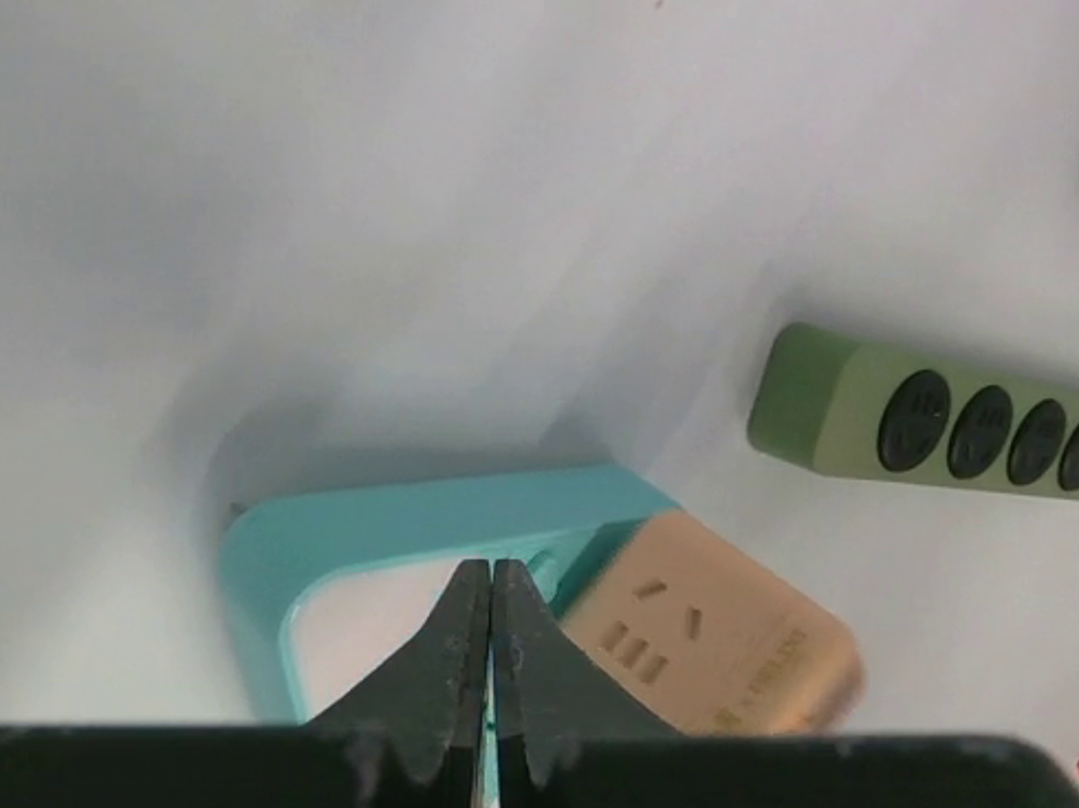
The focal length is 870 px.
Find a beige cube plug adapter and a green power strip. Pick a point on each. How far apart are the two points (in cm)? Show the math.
Beige cube plug adapter: pixel (714, 641), depth ≈ 20.0 cm
Green power strip: pixel (846, 406), depth ≈ 27.1 cm
Offset in the image plane ≈ 8.4 cm
Depth offset = 27.1 - 20.0 = 7.1 cm
Distance = √(offset in the image plane² + depth offset²) = √(8.4² + 7.1²) = 11.0 cm
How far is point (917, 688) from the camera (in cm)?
42.1
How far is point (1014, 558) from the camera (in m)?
0.43
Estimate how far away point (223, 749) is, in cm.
3.4
